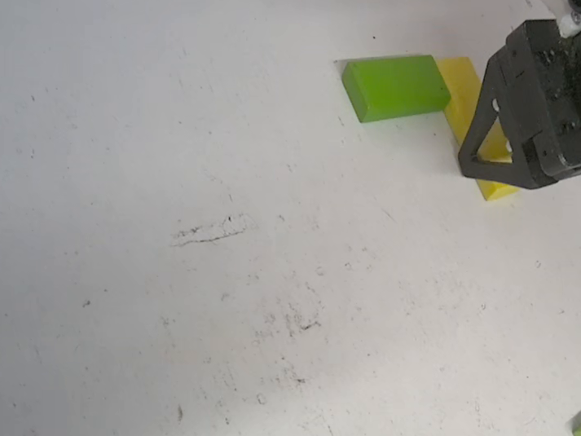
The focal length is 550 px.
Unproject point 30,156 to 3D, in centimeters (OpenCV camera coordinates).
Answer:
(-10.9, -2.2, 28.3)

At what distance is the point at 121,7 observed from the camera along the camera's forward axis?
0.330 m

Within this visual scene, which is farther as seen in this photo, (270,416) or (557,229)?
(557,229)

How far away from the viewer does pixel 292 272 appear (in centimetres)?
28.7

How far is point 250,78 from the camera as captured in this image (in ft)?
1.091

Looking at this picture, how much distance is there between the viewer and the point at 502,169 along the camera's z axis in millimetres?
295

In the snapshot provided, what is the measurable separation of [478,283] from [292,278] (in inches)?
4.47

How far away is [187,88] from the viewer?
31.9 cm

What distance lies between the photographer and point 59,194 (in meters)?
0.278

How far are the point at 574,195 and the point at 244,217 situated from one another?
0.234 metres

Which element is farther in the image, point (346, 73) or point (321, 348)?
point (346, 73)

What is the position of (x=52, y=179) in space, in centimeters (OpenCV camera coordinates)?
(-10.1, -1.2, 28.0)

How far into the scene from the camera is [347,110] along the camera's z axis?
341mm

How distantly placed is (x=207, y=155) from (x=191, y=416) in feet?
0.408

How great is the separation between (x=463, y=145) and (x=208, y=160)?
15.0cm

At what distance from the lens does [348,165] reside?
0.324 metres

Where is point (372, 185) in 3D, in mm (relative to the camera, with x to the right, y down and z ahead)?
(50, -17, 323)

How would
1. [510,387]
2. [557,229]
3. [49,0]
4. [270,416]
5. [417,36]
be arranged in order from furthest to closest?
[417,36]
[557,229]
[49,0]
[510,387]
[270,416]

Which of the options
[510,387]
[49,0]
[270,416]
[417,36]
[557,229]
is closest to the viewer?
[270,416]

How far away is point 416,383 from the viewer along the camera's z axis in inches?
10.89

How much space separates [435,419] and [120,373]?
15.2 cm

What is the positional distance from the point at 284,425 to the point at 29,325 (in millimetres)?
111

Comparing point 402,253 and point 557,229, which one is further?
point 557,229
